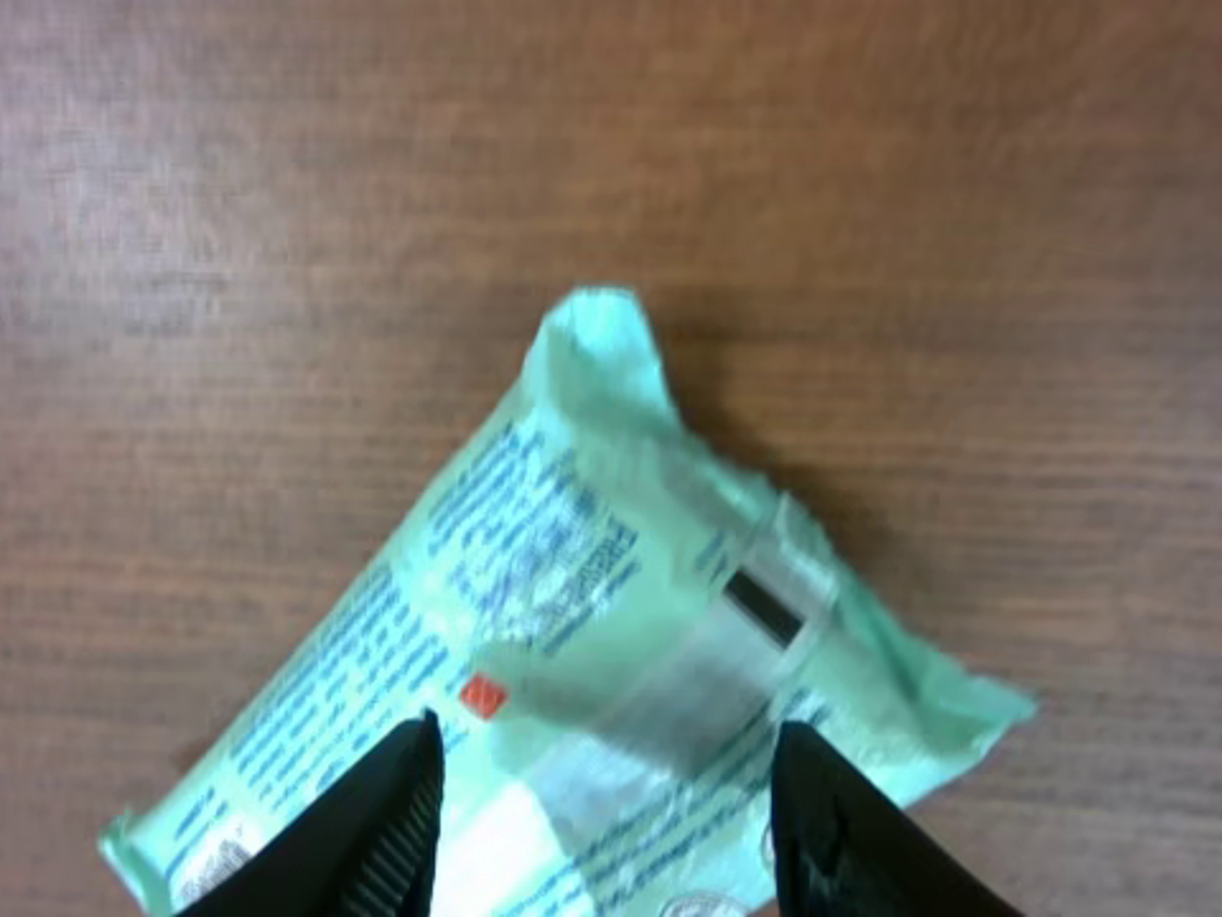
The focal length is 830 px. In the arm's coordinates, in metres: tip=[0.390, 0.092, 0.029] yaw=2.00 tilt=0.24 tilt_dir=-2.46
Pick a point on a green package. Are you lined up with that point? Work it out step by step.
Green package: pixel (609, 607)
Going straight down, the gripper lands at: (607, 729)
Offset right in the image ~ 0.000 m
Offset up in the image ~ 0.015 m
Image right, in the arm's axes = (cos(yaw), sin(yaw)) = (cos(2.00), sin(2.00)) = (-0.416, 0.909)
Image up, in the arm's axes = (-sin(yaw), cos(yaw)) = (-0.909, -0.416)
Move = offset right * image right + offset up * image up = 0.000 * (-0.416, 0.909) + 0.015 * (-0.909, -0.416) = (-0.014, -0.006) m
Goal = tip + move = (0.390, 0.092) + (-0.014, -0.006) = (0.376, 0.086) m
Length of the move = sqrt((-0.014)**2 + (-0.006)**2) = 0.015 m
Lined up (within 0.02 m)? 0.015 < 0.02, so yes
